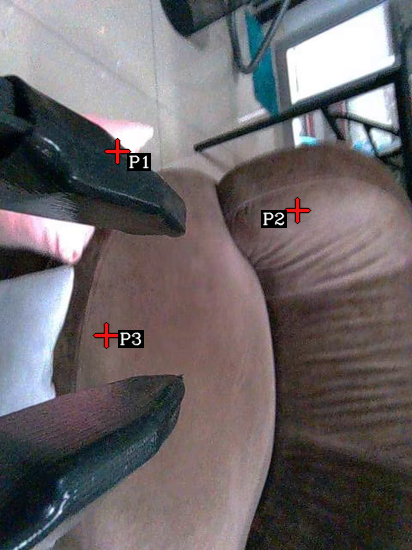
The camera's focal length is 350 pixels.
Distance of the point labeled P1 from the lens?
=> 68 mm.
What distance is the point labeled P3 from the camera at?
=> 410 mm.
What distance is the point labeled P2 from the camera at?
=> 607 mm.
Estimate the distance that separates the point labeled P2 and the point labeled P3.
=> 388 mm.
